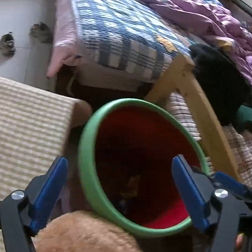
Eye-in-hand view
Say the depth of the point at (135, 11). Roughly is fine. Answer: It's 63 centimetres away.
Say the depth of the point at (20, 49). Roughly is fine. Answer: It's 89 centimetres away.
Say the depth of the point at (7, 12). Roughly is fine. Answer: It's 102 centimetres away.
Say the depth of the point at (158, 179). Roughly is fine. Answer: It's 44 centimetres away.
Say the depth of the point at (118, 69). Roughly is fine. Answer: It's 44 centimetres away.
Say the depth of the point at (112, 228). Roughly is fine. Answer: It's 20 centimetres away.
